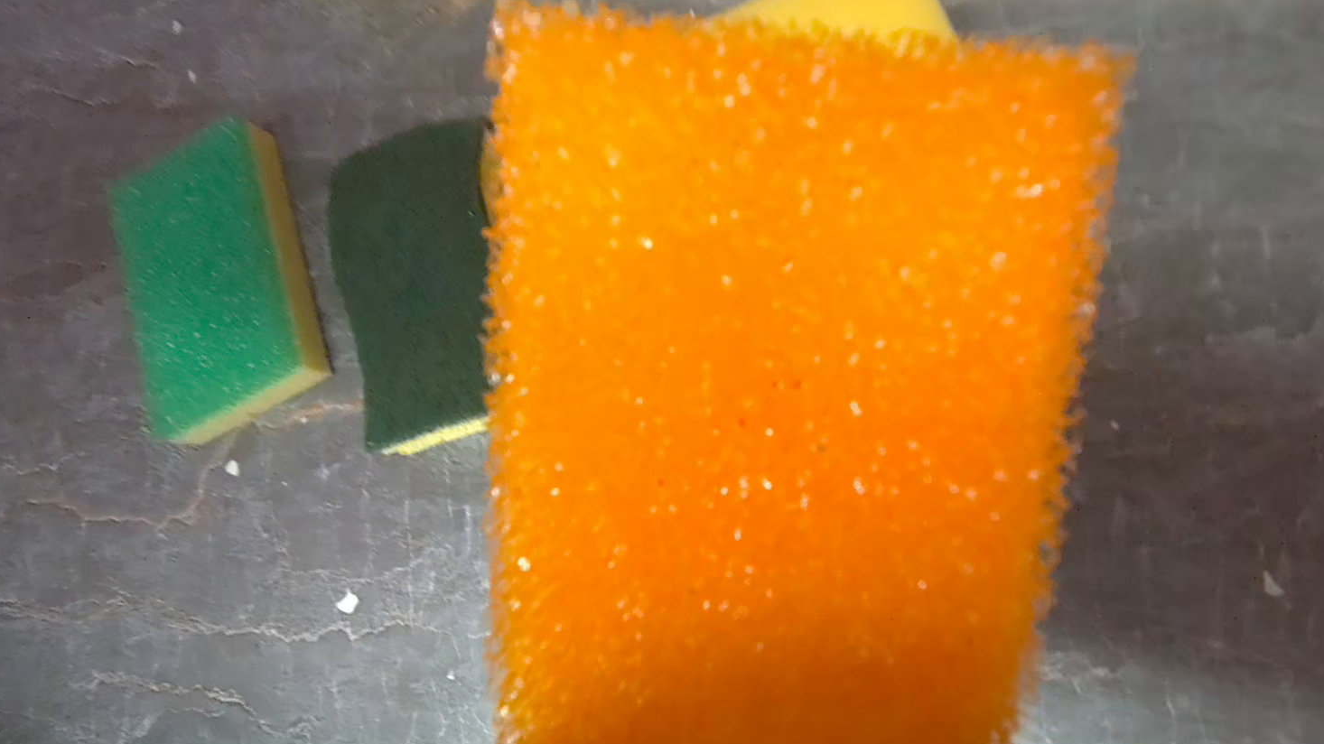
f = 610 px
Would a ruler show the bright green sponge at (x=229, y=340) as wider than 2 inches? True or false? Answer: true
What is the real-world size of the bright green sponge at (x=229, y=340) at its longest? Measure in inches. No need to be exact. Number only. Answer: 5
